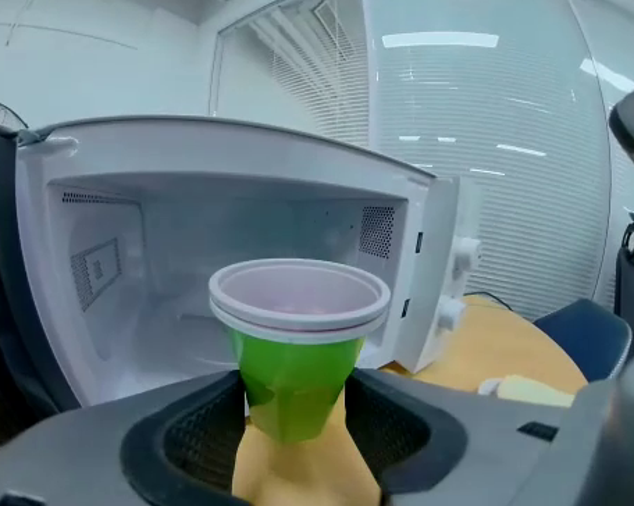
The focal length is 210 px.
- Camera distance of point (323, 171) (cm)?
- Maybe 15.2 cm.
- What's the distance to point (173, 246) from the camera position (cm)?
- Approximately 33.4 cm.
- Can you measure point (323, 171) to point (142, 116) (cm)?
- approx 12.1 cm
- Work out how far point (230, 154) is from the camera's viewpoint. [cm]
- Point (230, 154) sits about 11.7 cm away.
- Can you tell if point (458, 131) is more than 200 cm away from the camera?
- No.
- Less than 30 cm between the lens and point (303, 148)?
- Yes.
